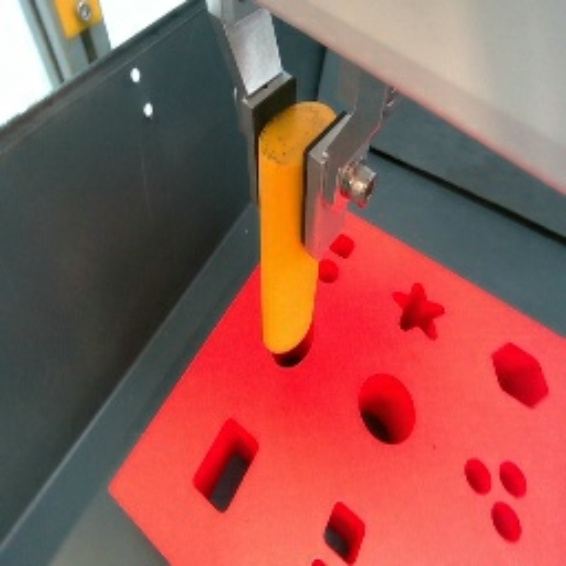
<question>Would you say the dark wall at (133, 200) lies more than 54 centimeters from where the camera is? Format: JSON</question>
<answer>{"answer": false}</answer>
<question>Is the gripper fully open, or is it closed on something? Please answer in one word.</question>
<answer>Closed</answer>
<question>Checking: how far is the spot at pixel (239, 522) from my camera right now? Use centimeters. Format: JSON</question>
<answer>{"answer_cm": 18}</answer>
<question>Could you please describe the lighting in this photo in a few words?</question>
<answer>Bright, with an overexposed top-left corner</answer>
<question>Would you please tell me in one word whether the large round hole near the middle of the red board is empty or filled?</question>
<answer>Empty</answer>
